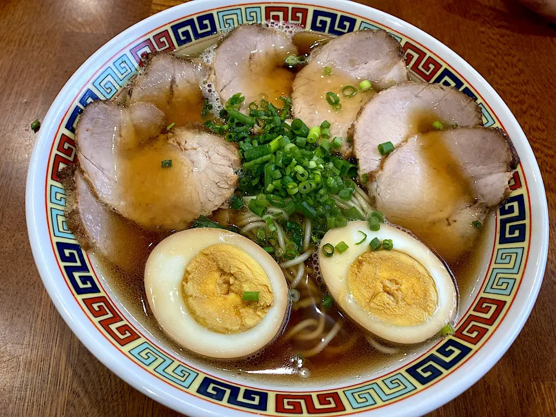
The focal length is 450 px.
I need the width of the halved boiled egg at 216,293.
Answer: That'd be about 4.5 centimeters.
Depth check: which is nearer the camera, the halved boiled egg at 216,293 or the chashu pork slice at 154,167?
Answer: The halved boiled egg is nearer.
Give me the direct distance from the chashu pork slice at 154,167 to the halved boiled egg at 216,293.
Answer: About 6.3 centimeters.
